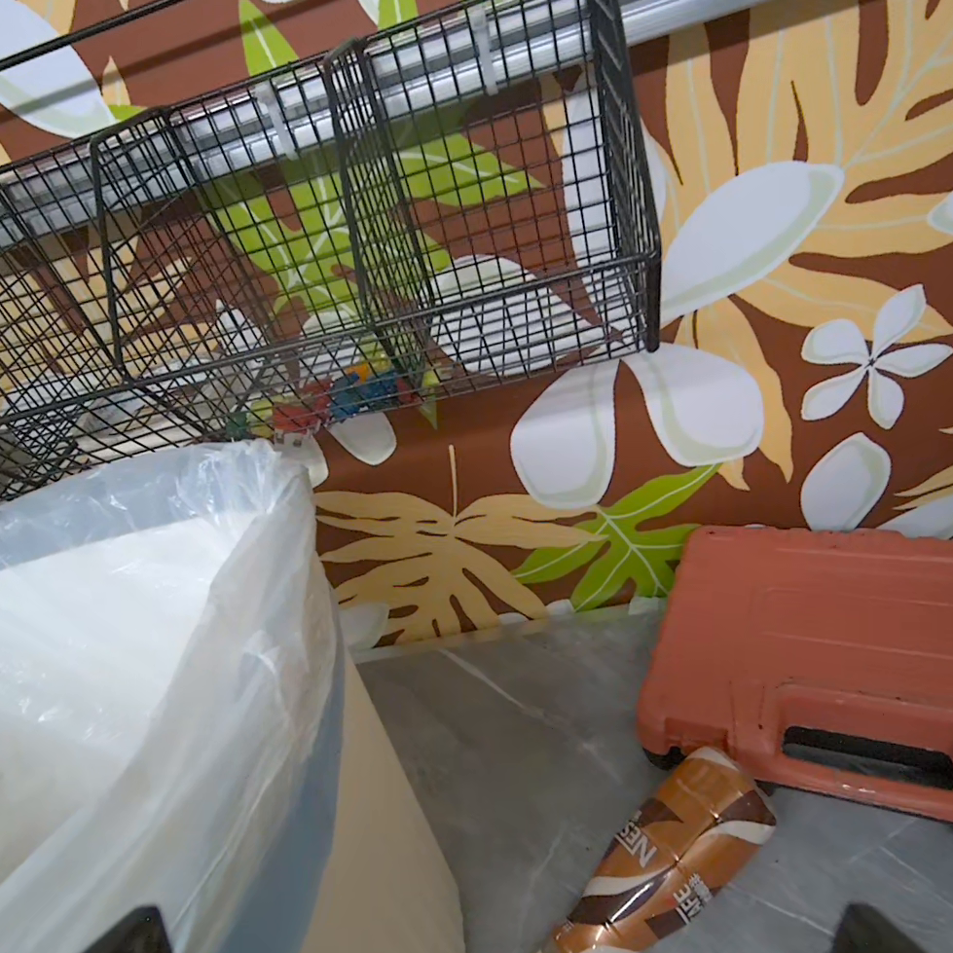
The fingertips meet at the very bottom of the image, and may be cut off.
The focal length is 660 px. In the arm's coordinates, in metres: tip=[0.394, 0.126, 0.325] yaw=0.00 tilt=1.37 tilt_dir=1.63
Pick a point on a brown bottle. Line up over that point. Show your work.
Brown bottle: at (699, 829)
Where the gripper would land: below the image
Gap right in the image ≈ 0.048 m
Gap up in the image ≈ 0.151 m
Image right, in the arm's axes = (cos(yaw), sin(yaw)) = (cos(0.00), sin(0.00)) = (1.000, 0.000)
Image up, in the arm's axes = (-sin(yaw), cos(yaw)) = (0.000, 1.000)
Move = gap right × image right + gap up × image up = 0.048 × (1.000, 0.000) + 0.151 × (0.000, 1.000) = (0.048, 0.151) m
Goal = tip + move = (0.394, 0.126) + (0.048, 0.151) = (0.442, 0.277) m
Distance to move = √(0.048² + 0.151²) = 0.158 m
Lined up to begin with (within 0.02 m)? 0.158 ≥ 0.02, so no
